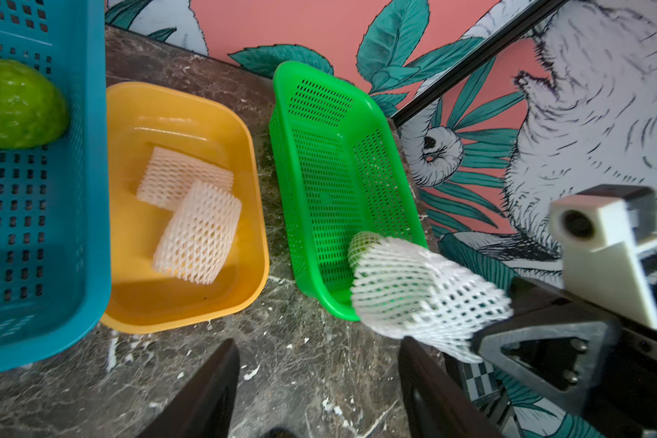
What's the left/right, up/down, in/out move that gets the jaws onto the yellow tub at (x=161, y=116), in cm? 19.5 cm to the left, 4.2 cm up, 26.7 cm forward.
How far is the blue basket at (x=37, y=192) in front of your fingers, counting only the gripper's forward direction, in cm? 15.7 cm.
how far is the blue basket at (x=37, y=192) off the gripper centerline, left or right, in cm? 26.7 cm to the left.
